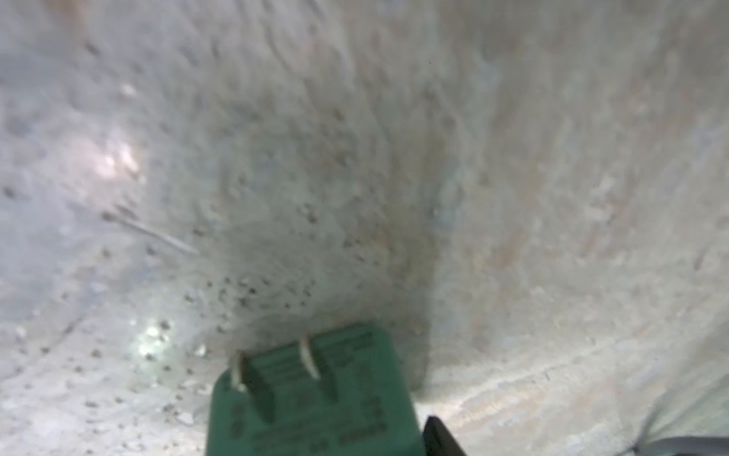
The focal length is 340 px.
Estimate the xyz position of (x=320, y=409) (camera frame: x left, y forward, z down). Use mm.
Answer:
(9, 66, 34)

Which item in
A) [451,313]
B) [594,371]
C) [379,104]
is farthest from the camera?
[594,371]

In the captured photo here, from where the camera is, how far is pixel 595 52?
2.24 inches

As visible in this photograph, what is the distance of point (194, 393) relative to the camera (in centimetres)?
7.8

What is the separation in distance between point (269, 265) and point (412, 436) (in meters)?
0.040

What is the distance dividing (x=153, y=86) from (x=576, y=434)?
0.178 metres

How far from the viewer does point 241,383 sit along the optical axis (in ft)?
0.231

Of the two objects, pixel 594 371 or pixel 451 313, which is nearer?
pixel 451 313

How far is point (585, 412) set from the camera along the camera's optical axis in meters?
0.131

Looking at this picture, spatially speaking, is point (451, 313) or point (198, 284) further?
point (451, 313)

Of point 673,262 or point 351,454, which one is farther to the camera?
point 673,262

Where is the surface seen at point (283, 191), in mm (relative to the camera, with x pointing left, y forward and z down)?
(14, 56, -6)

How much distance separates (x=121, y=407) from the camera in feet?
0.244

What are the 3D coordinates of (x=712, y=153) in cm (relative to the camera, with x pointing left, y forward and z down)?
(-7.0, 7.4, -1.4)

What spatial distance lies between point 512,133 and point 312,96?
0.115 feet

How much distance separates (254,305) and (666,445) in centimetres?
21.4

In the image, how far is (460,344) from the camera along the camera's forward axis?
9.1 centimetres

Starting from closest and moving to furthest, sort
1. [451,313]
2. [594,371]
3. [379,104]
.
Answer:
[379,104]
[451,313]
[594,371]

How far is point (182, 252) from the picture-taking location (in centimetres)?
5.7

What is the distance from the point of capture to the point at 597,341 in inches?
4.14

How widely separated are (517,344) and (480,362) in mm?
11

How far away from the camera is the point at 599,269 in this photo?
8.7 centimetres
